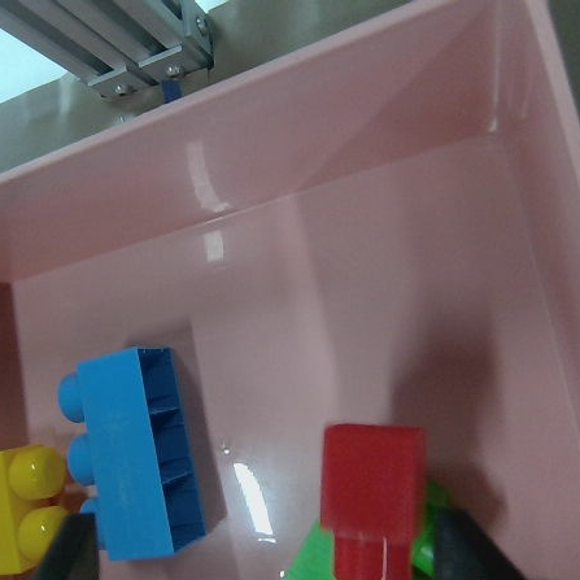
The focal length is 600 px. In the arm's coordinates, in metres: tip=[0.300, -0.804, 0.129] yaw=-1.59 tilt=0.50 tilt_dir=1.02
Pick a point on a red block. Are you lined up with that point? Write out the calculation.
Red block: at (373, 463)
Going straight down, the gripper lands at: (324, 493)
Offset right in the picture ≈ 0.018 m
Offset up in the picture ≈ 0.010 m
Picture right, in the arm's axes = (cos(yaw), sin(yaw)) = (cos(-1.59), sin(-1.59)) = (-0.019, -1.000)
Picture up, in the arm's axes = (-sin(yaw), cos(yaw)) = (1.000, -0.019)
Move = offset right * picture right + offset up * picture up = 0.018 * (-0.019, -1.000) + 0.010 * (1.000, -0.019) = (0.010, -0.018) m
Goal = tip + move = (0.300, -0.804) + (0.010, -0.018) = (0.310, -0.822) m
Distance to move = sqrt(0.010^2 + (-0.018)^2) = 0.021 m
Lined up (within 0.02 m)? 0.021 >= 0.02, so no
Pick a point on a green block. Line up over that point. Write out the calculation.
Green block: at (309, 578)
Going straight down, the gripper lands at: (324, 493)
Offset right in the picture ≈ -0.017 m
Offset up in the picture ≈ -0.039 m
Picture right, in the arm's axes = (cos(yaw), sin(yaw)) = (cos(-1.59), sin(-1.59)) = (-0.019, -1.000)
Picture up, in the arm's axes = (-sin(yaw), cos(yaw)) = (1.000, -0.019)
Move = offset right * picture right + offset up * picture up = -0.017 * (-0.019, -1.000) + (-0.039) * (1.000, -0.019) = (-0.039, 0.018) m
Goal = tip + move = (0.300, -0.804) + (-0.039, 0.018) = (0.261, -0.786) m
Distance to move = sqrt((-0.039)^2 + 0.018^2) = 0.043 m
Already lined up (within 0.02 m)? 0.043 >= 0.02, so no
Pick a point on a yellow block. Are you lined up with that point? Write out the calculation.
Yellow block: at (3, 485)
Going straight down, the gripper lands at: (324, 493)
Offset right in the picture ≈ -0.182 m
Offset up in the picture ≈ -0.010 m
Picture right, in the arm's axes = (cos(yaw), sin(yaw)) = (cos(-1.59), sin(-1.59)) = (-0.019, -1.000)
Picture up, in the arm's axes = (-sin(yaw), cos(yaw)) = (1.000, -0.019)
Move = offset right * picture right + offset up * picture up = -0.182 * (-0.019, -1.000) + (-0.010) * (1.000, -0.019) = (-0.007, 0.182) m
Goal = tip + move = (0.300, -0.804) + (-0.007, 0.182) = (0.293, -0.622) m
Distance to move = sqrt((-0.007)^2 + 0.182^2) = 0.182 m
Lined up (within 0.02 m)? 0.182 >= 0.02, so no
